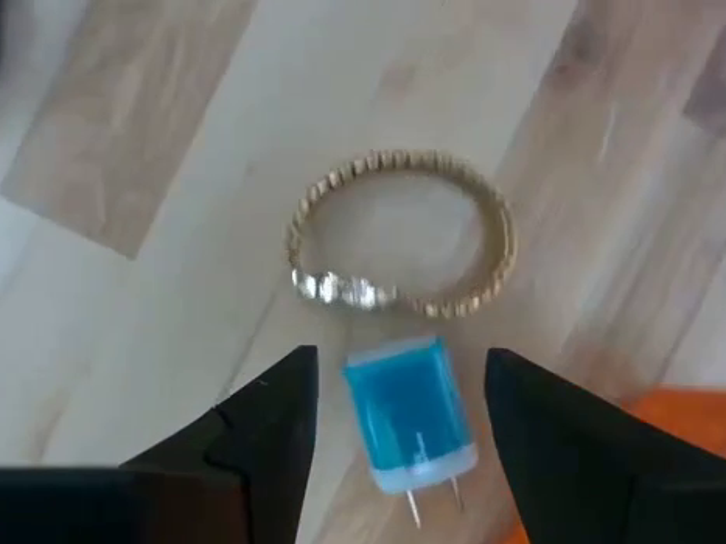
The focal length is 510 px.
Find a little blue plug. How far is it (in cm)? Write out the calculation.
Position in the image: (401, 378)
Endpoints: (366, 446), (464, 418)
Apparent size = √((464 − 366)² + (446 − 418)²) = 102 px
Actual size ≈ 2.7 cm
Distance = focal length × actual size / apparent size = 510 × 2.7 / 102 = 13.5 cm
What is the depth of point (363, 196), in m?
0.154
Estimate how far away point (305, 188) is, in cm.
15.3
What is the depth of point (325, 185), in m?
0.153
